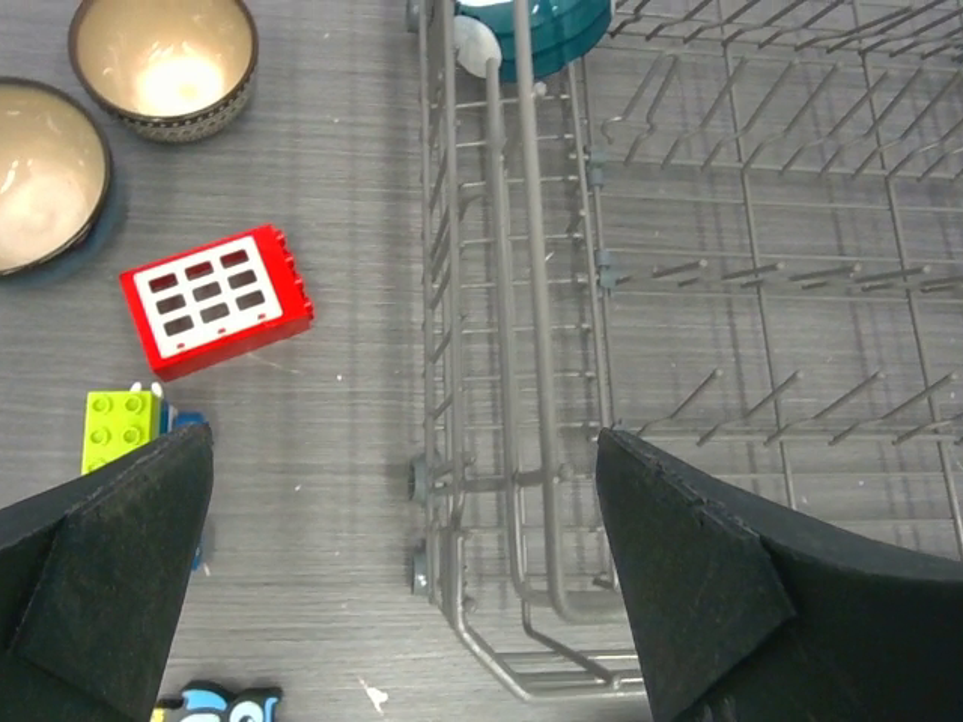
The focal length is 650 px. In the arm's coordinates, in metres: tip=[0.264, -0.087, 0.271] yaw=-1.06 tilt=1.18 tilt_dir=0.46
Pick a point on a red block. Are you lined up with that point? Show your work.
Red block: at (215, 300)
Spot straight below the gripper: (354, 522)
Gap right in the picture ≈ -0.087 m
Gap up in the picture ≈ 0.125 m
Picture right, in the arm's axes = (cos(yaw), sin(yaw)) = (cos(-1.06), sin(-1.06)) = (0.489, -0.872)
Picture up, in the arm's axes = (-sin(yaw), cos(yaw)) = (0.872, 0.489)
Move = gap right × picture right + gap up × picture up = -0.087 × (0.489, -0.872) + 0.125 × (0.872, 0.489) = (0.066, 0.137) m
Goal = tip + move = (0.264, -0.087) + (0.066, 0.137) = (0.330, 0.050) m
Distance to move = √(0.066² + 0.137²) = 0.152 m
Lined up (within 0.02 m)? 0.152 ≥ 0.02, so no
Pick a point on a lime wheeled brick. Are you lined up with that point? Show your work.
Lime wheeled brick: at (124, 412)
Spot straight below the gripper: (354, 522)
Gap right in the picture ≈ -0.121 m
Gap up in the picture ≈ 0.048 m
Picture right, in the arm's axes = (cos(yaw), sin(yaw)) = (cos(-1.06), sin(-1.06)) = (0.489, -0.872)
Picture up, in the arm's axes = (-sin(yaw), cos(yaw)) = (0.872, 0.489)
Move = gap right × picture right + gap up × picture up = -0.121 × (0.489, -0.872) + 0.048 × (0.872, 0.489) = (-0.017, 0.129) m
Goal = tip + move = (0.264, -0.087) + (-0.017, 0.129) = (0.247, 0.042) m
Distance to move = √((-0.017)² + 0.129²) = 0.130 m
Lined up (within 0.02 m)? 0.130 ≥ 0.02, so no
